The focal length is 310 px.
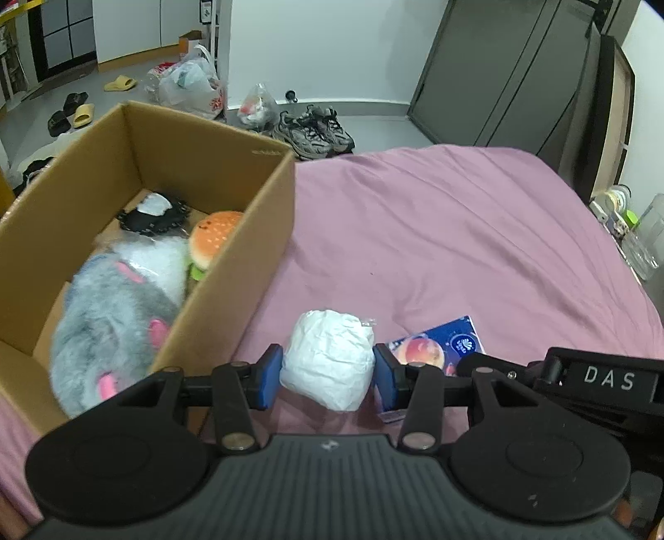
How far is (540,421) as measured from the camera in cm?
5.7

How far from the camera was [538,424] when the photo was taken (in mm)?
56

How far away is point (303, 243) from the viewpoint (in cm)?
24.6

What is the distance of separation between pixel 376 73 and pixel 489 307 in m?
1.284

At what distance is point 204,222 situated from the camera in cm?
20.3

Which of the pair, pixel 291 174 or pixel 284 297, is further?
pixel 284 297

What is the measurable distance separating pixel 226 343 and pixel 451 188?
281 mm

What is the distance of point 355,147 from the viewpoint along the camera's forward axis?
1.135 m

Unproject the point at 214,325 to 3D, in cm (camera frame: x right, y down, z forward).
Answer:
(-5.6, 2.3, 14.2)

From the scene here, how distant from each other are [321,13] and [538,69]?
0.794 metres

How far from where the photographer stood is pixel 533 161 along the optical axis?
42.3 cm

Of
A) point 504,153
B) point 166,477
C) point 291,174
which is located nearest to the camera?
point 166,477

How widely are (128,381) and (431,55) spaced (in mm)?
1560

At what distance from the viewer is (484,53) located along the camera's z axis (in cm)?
86.4

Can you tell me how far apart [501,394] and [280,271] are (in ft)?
0.587

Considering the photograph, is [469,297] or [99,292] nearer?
[99,292]

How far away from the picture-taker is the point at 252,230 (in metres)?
0.152

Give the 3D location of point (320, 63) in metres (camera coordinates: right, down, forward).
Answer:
(-0.034, -0.844, 1.012)

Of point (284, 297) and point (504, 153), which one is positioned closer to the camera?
point (284, 297)

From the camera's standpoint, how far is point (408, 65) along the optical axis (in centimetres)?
112.9

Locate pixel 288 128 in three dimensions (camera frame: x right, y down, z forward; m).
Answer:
(-0.139, -0.509, 0.971)

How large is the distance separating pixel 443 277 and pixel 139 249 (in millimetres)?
236

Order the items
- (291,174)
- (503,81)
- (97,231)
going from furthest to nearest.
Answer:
1. (503,81)
2. (97,231)
3. (291,174)
